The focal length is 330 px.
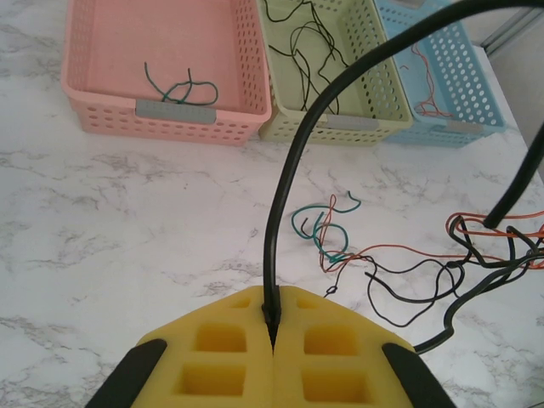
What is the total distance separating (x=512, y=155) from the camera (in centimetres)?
66.9

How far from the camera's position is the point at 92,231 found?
344 millimetres

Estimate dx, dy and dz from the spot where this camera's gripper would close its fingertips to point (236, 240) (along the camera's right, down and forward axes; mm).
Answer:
(-41, 15, 301)

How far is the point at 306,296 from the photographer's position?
0.275 feet

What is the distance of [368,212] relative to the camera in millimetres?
483

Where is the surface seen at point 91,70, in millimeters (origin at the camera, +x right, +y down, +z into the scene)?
(-219, -161, 401)

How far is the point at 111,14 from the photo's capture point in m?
0.44

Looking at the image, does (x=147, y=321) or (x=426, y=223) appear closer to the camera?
(x=147, y=321)

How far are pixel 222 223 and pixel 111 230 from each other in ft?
0.40

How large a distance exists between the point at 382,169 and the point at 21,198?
0.47 m

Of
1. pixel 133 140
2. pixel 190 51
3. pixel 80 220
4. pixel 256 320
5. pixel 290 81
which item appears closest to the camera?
pixel 256 320

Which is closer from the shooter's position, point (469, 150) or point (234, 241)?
point (234, 241)

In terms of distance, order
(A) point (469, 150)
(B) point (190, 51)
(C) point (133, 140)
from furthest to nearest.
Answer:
(A) point (469, 150), (B) point (190, 51), (C) point (133, 140)

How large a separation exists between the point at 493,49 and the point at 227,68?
72.9 centimetres

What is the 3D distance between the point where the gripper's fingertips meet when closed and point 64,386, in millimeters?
300

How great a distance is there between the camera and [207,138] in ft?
1.36

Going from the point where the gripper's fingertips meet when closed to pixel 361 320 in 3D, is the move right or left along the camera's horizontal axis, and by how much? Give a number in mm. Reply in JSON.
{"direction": "right", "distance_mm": 19}

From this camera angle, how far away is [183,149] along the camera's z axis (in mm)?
413

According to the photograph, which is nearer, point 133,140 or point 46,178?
point 46,178

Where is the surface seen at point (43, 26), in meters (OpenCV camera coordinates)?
(-0.280, -0.218, 0.405)

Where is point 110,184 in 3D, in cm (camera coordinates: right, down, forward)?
(-17.9, -2.1, 36.7)

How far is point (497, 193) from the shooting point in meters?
0.61

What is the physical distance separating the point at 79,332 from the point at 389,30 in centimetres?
71.3

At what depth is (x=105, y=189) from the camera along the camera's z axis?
1.191 ft

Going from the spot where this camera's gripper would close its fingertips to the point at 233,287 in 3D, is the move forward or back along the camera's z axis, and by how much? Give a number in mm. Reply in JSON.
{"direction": "forward", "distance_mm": 280}

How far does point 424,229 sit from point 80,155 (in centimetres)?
48.2

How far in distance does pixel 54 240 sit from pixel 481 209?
0.64 meters
